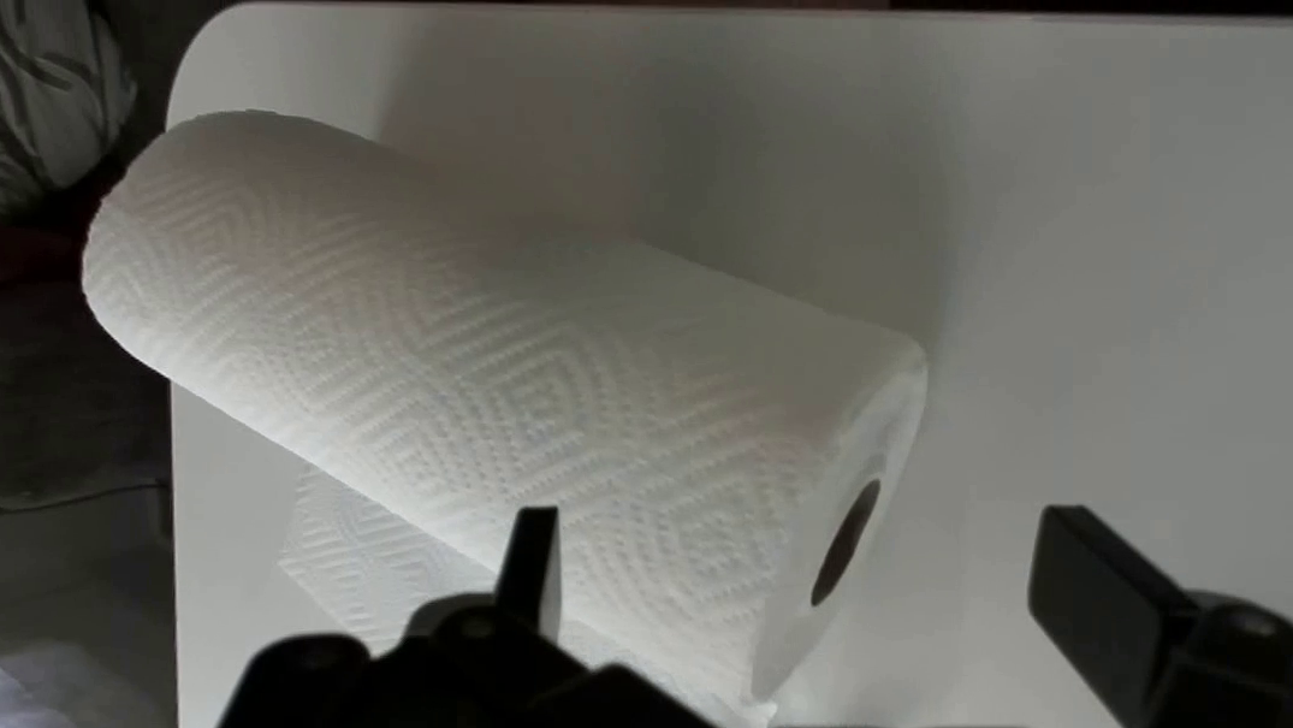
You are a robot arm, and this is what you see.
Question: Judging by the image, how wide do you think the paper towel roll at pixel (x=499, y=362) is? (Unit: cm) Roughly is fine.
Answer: Measured across, the paper towel roll at pixel (x=499, y=362) comes to 11 centimetres.

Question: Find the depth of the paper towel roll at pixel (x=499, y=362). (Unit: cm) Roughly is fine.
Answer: The z-distance from the camera to the paper towel roll at pixel (x=499, y=362) is 26 centimetres.

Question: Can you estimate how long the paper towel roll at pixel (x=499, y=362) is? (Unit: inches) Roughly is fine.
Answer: The longest side of the paper towel roll at pixel (x=499, y=362) is approximately 12 inches.

